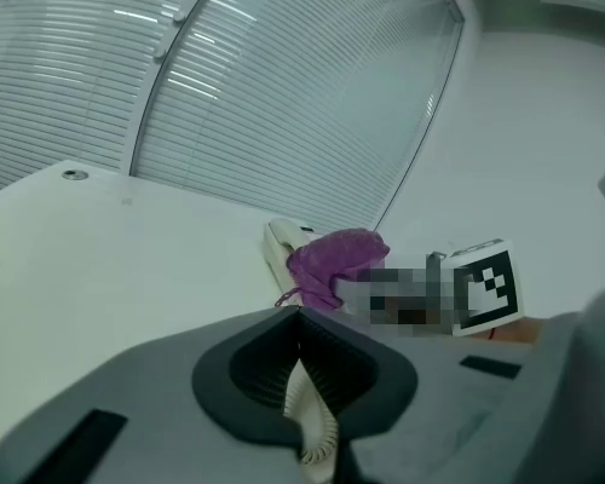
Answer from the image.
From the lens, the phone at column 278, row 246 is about 0.322 meters away.
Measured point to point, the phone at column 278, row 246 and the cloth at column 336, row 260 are 0.126 meters apart.
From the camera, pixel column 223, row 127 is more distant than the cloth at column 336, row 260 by 0.207 meters.
